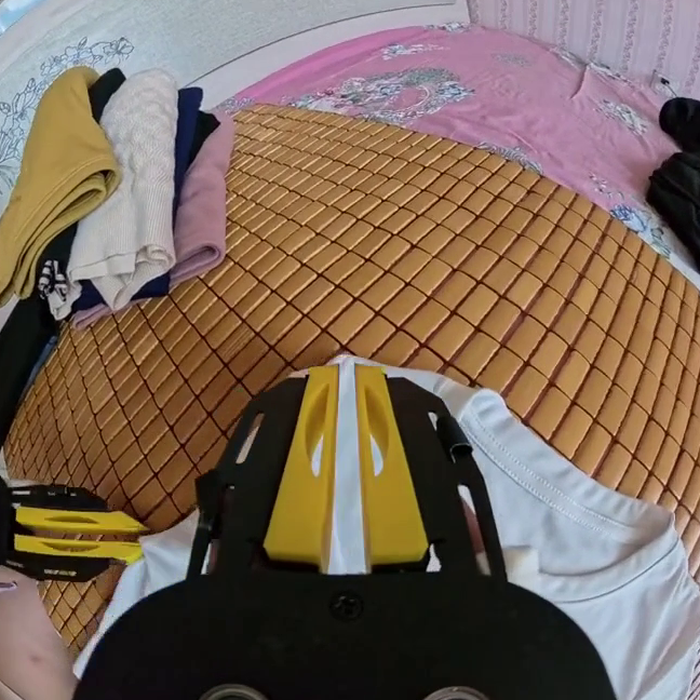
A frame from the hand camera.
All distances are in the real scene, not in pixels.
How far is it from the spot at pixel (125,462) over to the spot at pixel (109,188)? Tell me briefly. Best guess: 26.6 cm.
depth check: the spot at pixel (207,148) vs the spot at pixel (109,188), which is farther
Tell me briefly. Farther: the spot at pixel (207,148)
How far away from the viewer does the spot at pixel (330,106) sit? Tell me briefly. 46.5 cm from the camera.
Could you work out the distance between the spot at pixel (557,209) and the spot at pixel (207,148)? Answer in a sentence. The distance is about 44.3 cm.
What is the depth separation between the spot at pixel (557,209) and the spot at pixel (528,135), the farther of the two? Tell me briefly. Roughly 7.3 cm.
